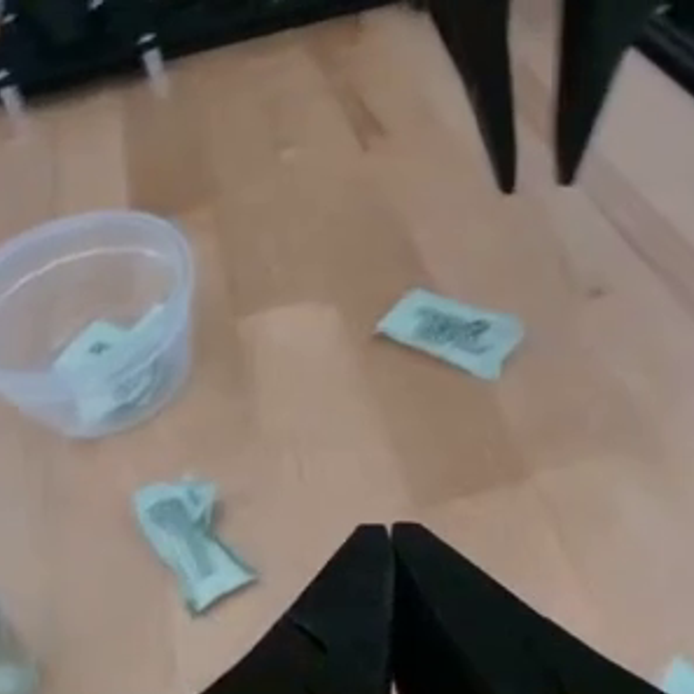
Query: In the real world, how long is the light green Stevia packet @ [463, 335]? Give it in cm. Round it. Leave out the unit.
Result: 6
